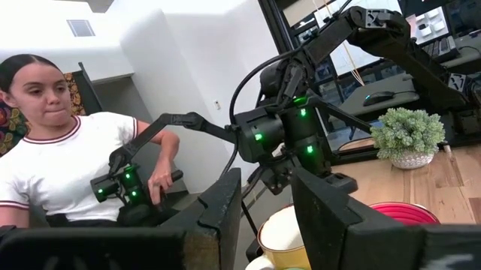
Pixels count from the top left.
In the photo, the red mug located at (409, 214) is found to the right of the gripper.
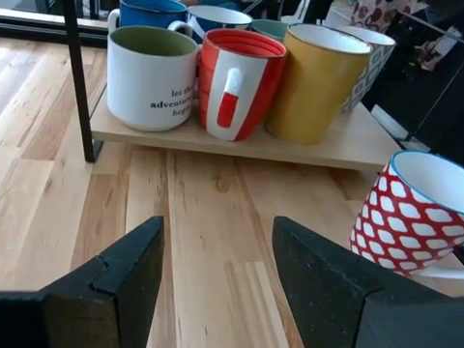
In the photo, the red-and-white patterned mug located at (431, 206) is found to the right of the gripper.
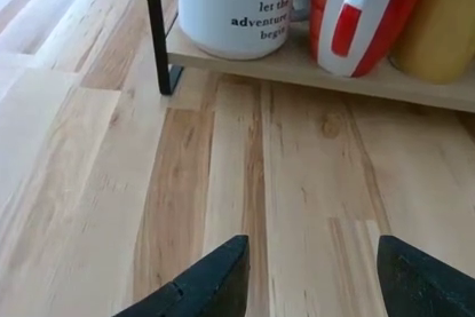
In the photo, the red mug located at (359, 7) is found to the right of the gripper.
